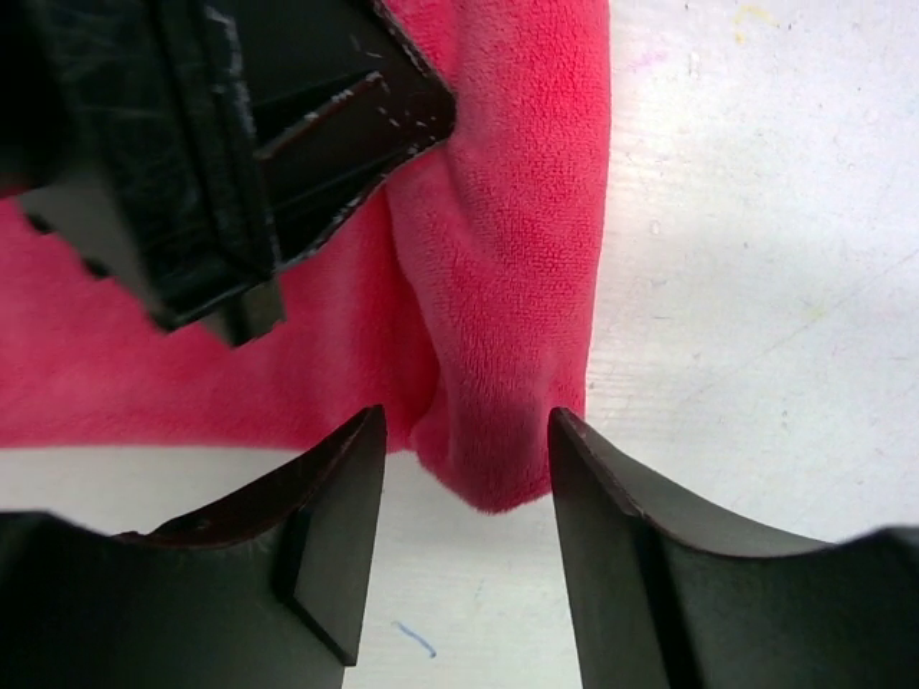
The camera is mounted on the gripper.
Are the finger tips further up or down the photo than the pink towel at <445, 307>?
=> Down
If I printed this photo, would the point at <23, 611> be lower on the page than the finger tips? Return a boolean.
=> True
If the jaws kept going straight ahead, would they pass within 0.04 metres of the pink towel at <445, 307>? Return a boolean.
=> True
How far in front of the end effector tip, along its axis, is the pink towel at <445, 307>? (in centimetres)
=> Approximately 2.6 centimetres
